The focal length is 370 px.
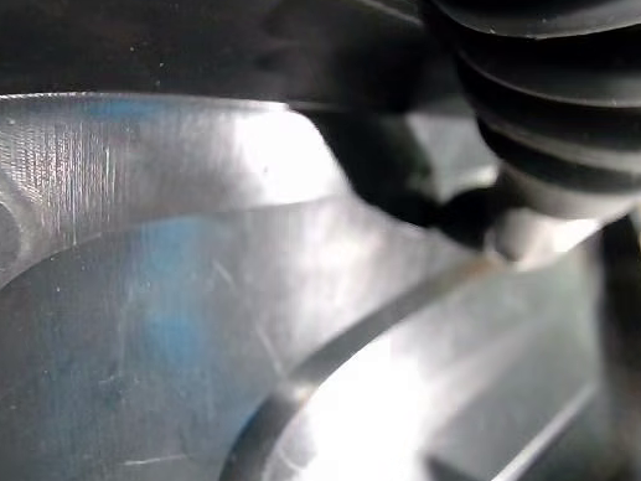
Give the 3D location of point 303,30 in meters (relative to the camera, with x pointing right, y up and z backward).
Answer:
(-0.004, 0.042, -0.075)

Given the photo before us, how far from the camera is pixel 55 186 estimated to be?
0.242 ft

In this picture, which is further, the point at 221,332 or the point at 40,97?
the point at 221,332

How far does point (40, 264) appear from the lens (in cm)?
7.5

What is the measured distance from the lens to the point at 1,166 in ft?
0.23

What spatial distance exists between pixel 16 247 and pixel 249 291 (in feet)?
0.16

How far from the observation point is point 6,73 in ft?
0.21

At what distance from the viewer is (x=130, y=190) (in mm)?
80

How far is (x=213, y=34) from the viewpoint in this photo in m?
0.07

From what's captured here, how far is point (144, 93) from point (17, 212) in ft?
0.11

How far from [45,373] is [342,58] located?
0.09 m

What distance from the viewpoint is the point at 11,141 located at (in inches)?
2.72

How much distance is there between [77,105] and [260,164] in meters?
0.04

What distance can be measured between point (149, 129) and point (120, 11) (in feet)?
0.08

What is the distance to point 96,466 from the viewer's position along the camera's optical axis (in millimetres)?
84

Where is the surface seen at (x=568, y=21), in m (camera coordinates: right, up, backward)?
(0.030, 0.027, -0.047)

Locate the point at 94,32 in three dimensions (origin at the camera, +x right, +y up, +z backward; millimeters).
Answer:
(-38, 35, -63)

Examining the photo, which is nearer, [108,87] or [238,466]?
[108,87]

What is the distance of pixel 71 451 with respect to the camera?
0.08 m

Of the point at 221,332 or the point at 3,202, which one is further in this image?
the point at 221,332
